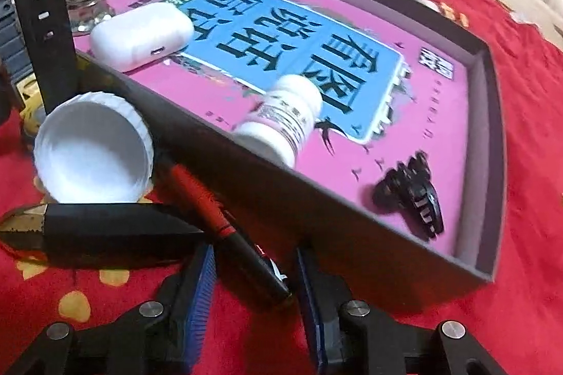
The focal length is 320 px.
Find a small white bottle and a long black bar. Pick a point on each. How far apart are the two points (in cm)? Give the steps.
Small white bottle: at (283, 117), depth: about 11.7 cm
Long black bar: at (103, 233), depth: about 10.2 cm
Offset across the image: about 7.7 cm
Depth offset = 11.7 - 10.2 = 1.5 cm
Straight-line distance = sqrt(offset across the image^2 + depth offset^2) = sqrt(7.7^2 + 1.5^2) = 7.8 cm
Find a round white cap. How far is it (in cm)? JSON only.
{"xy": [92, 150], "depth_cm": 11.3}
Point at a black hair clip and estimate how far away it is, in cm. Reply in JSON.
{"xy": [410, 189], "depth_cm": 12.1}
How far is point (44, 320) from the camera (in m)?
0.089
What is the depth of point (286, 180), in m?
0.101
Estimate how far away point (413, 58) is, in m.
0.214
